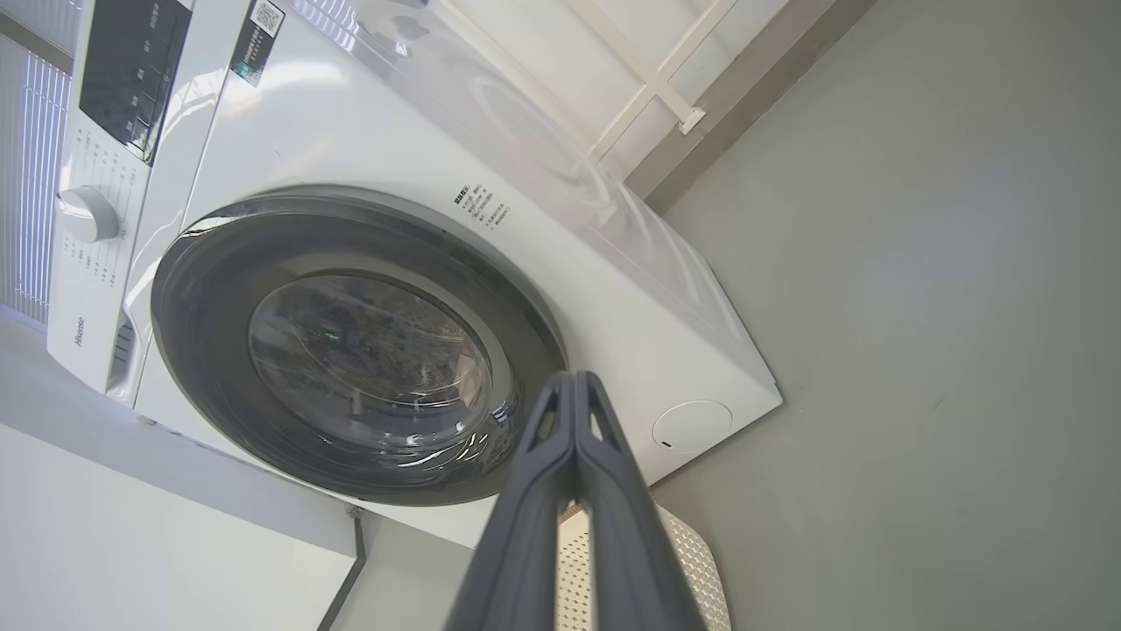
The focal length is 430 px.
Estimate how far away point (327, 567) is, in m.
1.438
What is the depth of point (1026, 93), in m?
0.499
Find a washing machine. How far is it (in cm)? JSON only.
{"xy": [352, 251], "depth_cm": 37.7}
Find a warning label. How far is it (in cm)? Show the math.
Location: (476, 200)
Opposite edges: (460, 190), (503, 219)
Span in pixels = √((503 - 460)² + (219 - 190)²) = 52 px
Real span ≈ 4.4 cm
Depth = focal length · real span / span in pixels = 430 · 4.4 / 52 = 36.4 cm
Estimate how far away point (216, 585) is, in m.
1.304
